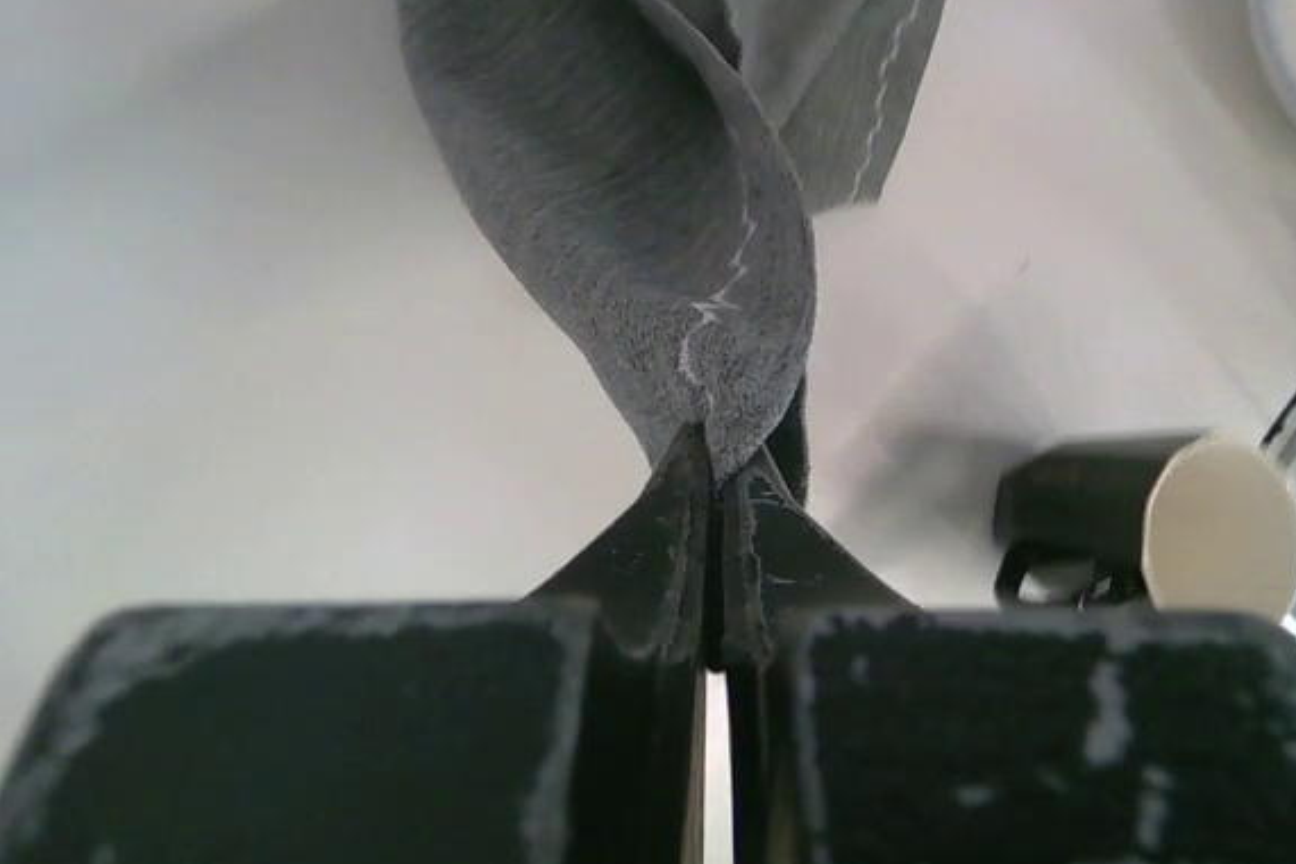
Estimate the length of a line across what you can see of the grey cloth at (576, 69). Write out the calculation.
Physical size ~ 22.5 cm
Opposite edges: (400, 13), (886, 169)
Size in pixels = sqrt((886 - 400)**2 + (169 - 13)**2) = 510 px
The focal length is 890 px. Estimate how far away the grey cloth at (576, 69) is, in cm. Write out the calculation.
Distance from the camera = focal length * physical size / size in pixels = 890 * 22.5 / 510 = 39.3 cm
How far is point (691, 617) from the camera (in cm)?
7.5
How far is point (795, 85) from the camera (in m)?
0.393
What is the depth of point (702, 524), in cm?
10.0
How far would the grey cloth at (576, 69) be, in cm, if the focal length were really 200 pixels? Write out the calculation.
Distance from the camera = focal length * physical size / size in pixels = 200 * 22.5 / 510 = 8.8 cm
